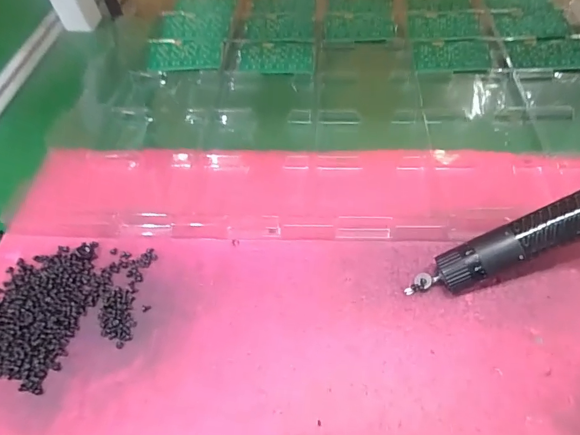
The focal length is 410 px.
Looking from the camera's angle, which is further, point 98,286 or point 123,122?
point 123,122

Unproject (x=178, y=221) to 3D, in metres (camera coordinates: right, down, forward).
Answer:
(-0.102, 0.004, 0.391)

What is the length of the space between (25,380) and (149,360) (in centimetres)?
8.9

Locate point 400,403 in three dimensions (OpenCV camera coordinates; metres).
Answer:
(0.080, 0.133, 0.294)

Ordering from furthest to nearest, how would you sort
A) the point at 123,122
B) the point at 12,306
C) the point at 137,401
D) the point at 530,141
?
1. the point at 123,122
2. the point at 530,141
3. the point at 12,306
4. the point at 137,401

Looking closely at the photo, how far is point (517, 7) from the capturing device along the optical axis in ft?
1.80

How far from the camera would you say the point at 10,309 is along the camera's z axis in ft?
1.15

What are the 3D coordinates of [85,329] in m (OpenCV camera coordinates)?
(-0.162, 0.089, 0.343)

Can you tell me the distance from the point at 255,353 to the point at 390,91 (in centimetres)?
32.5

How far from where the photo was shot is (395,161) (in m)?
0.41

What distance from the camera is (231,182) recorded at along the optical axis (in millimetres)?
416

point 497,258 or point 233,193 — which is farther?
point 233,193

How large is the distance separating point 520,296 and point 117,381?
12.65 inches

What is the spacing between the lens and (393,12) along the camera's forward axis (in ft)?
1.86

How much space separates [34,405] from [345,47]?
0.49m

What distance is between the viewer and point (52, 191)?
1.354 ft

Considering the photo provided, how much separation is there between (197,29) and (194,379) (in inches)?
17.67

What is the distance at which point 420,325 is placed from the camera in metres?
0.32

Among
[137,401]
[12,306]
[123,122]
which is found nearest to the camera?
[137,401]

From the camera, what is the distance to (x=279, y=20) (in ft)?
1.86

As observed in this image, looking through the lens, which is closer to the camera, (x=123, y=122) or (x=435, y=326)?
(x=435, y=326)

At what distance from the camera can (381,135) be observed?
1.458ft

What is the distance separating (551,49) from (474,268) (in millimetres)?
356
